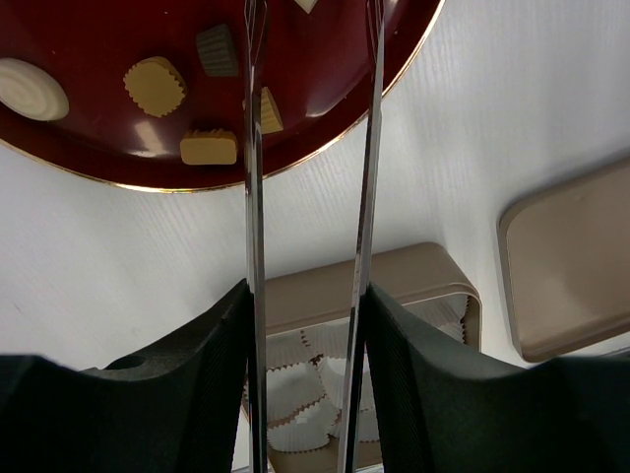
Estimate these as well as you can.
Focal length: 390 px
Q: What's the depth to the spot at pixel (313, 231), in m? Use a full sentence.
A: The z-distance from the camera to the spot at pixel (313, 231) is 0.284 metres.
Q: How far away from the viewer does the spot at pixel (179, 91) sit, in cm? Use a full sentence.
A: Along the camera's viewing axis, the spot at pixel (179, 91) is 20.6 centimetres out.
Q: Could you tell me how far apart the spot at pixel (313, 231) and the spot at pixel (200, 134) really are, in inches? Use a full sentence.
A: The distance separating the spot at pixel (313, 231) and the spot at pixel (200, 134) is roughly 4.1 inches.
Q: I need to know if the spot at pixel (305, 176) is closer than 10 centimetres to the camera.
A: No
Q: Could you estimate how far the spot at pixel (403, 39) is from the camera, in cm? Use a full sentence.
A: The spot at pixel (403, 39) appears at a camera distance of 21.3 centimetres.
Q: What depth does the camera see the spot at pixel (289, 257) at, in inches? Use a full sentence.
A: Along the camera's viewing axis, the spot at pixel (289, 257) is 11.5 inches out.
